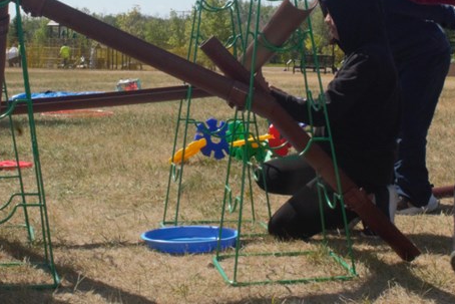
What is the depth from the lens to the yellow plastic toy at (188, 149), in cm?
701.2
